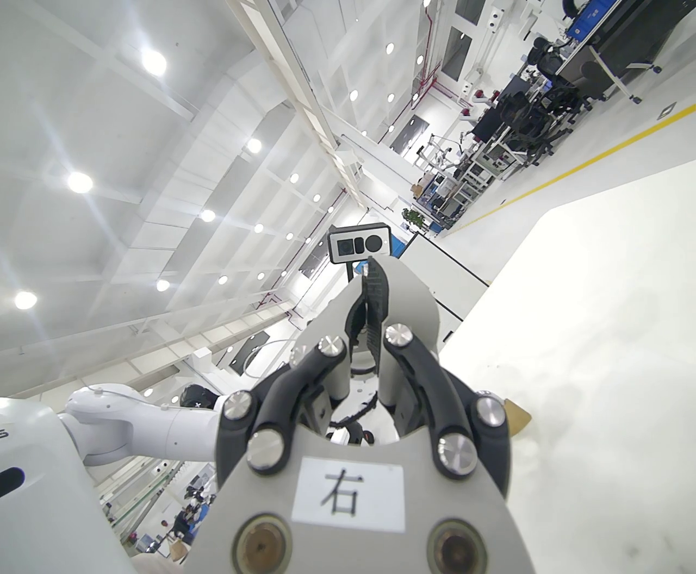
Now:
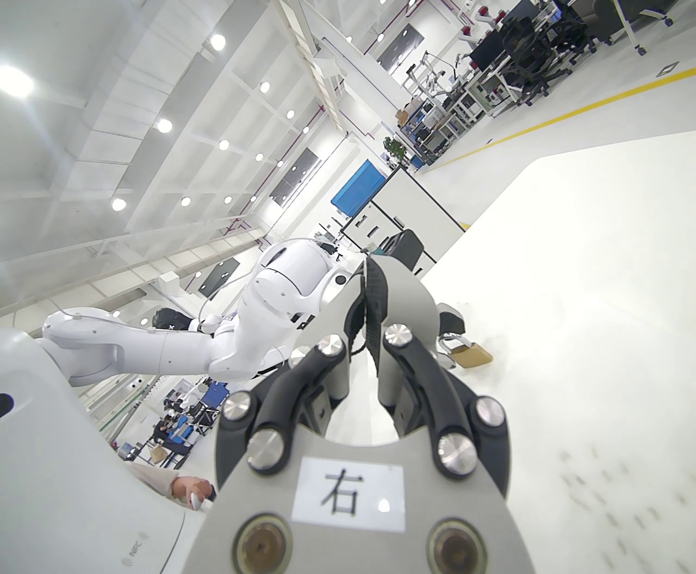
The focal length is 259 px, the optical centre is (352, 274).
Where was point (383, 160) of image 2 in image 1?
[403, 229]
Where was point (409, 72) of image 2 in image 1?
[418, 152]
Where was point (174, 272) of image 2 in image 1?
[207, 347]
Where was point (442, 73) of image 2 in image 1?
[449, 149]
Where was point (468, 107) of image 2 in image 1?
[478, 174]
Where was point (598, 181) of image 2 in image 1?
[615, 221]
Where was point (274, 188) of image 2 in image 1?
[303, 263]
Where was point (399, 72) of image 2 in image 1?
[410, 153]
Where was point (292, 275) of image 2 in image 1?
hidden
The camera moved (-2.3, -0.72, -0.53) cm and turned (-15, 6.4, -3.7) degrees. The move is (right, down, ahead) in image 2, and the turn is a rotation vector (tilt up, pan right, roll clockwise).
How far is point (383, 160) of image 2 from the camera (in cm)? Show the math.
In image 1: (403, 229)
Lens distortion: small
With the camera's turn undone = (403, 229) rotated by (15, -6.4, 3.7) degrees = (382, 158)
Parallax in y = 158 − 160 = -2 px, too small to triangulate
Depth ≈ 612.9 cm
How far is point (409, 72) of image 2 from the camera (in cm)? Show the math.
In image 1: (418, 152)
Lens distortion: too large to triangulate
Depth ≈ 565.0 cm
